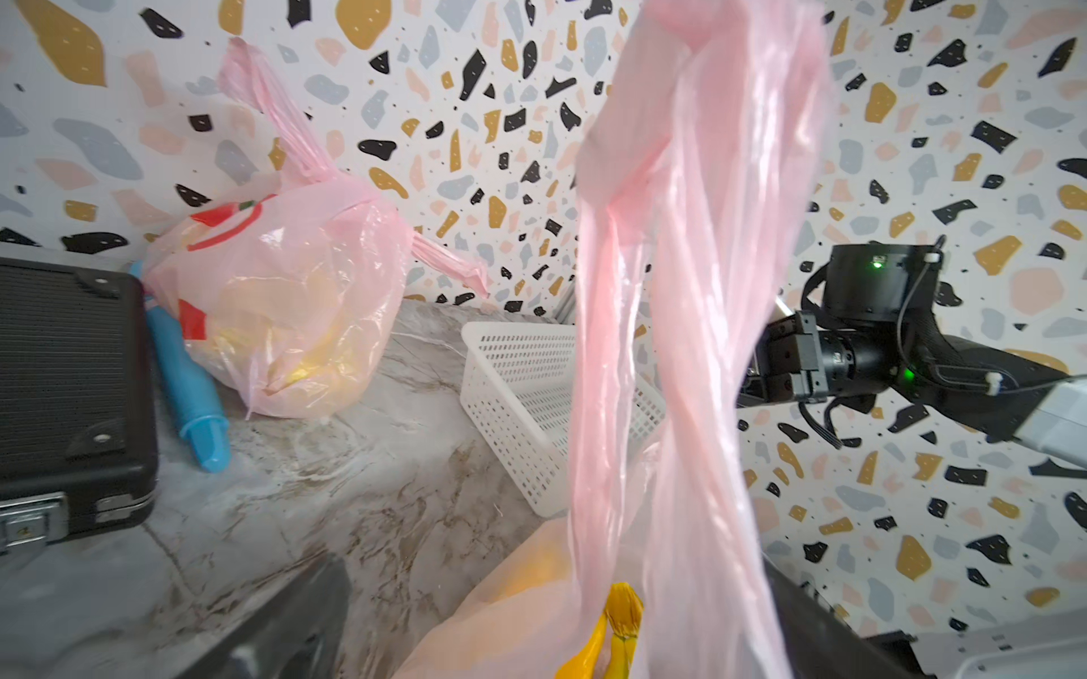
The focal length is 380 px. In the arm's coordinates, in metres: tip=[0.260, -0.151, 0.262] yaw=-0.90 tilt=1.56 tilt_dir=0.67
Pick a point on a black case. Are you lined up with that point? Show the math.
Black case: at (85, 460)
Where the gripper would land if it went straight down: below the image
Gap right in the image: about -0.195 m
Gap up in the image: about 0.105 m
Image right, in the arm's axes = (cos(yaw), sin(yaw)) = (cos(-0.90), sin(-0.90)) = (0.622, -0.783)
Image up, in the arm's axes = (-sin(yaw), cos(yaw)) = (0.783, 0.622)
Move = gap right * image right + gap up * image up = -0.195 * (0.622, -0.783) + 0.105 * (0.783, 0.622) = (-0.039, 0.218) m
Goal = tip + move = (0.260, -0.151) + (-0.039, 0.218) = (0.221, 0.067) m
Distance to move = sqrt((-0.039)^2 + 0.218^2) = 0.221 m
Lined up (within 0.02 m)? 0.221 >= 0.02, so no
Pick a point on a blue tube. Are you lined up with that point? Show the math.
Blue tube: at (201, 422)
Where the gripper would land if it went straight down: below the image
Gap right in the image: about -0.184 m
Gap up in the image: about 0.180 m
Image right, in the arm's axes = (cos(yaw), sin(yaw)) = (cos(-0.90), sin(-0.90)) = (0.622, -0.783)
Image up, in the arm's axes = (-sin(yaw), cos(yaw)) = (0.783, 0.622)
Move = gap right * image right + gap up * image up = -0.184 * (0.622, -0.783) + 0.180 * (0.783, 0.622) = (0.026, 0.256) m
Goal = tip + move = (0.260, -0.151) + (0.026, 0.256) = (0.286, 0.105) m
Distance to move = sqrt(0.026^2 + 0.256^2) = 0.257 m
Lined up (within 0.02 m)? 0.257 >= 0.02, so no
